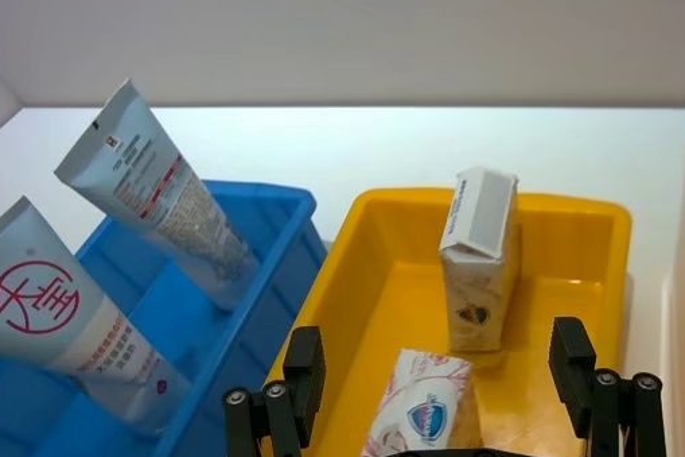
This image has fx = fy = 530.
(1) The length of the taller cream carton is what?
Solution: 11.8 centimeters
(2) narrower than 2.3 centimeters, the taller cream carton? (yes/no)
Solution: No
